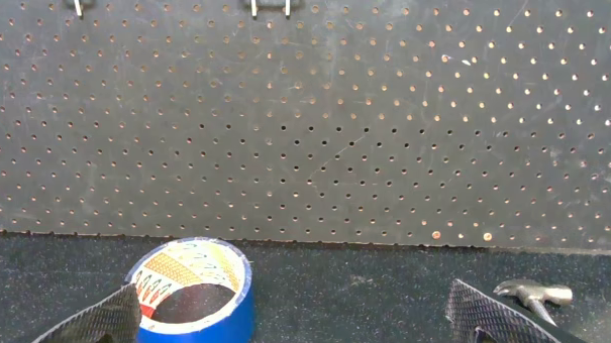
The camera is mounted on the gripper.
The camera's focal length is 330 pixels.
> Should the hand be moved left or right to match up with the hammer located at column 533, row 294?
Going by the photo, right.
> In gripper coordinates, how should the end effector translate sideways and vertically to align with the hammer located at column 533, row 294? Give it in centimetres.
The gripper should go 19 cm to the right and 13 cm down.
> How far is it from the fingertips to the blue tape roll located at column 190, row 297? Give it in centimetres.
I estimate 21 cm.
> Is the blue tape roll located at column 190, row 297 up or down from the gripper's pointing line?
It's down in the gripper's frame.
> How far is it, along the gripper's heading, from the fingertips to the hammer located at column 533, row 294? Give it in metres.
About 0.12 m.
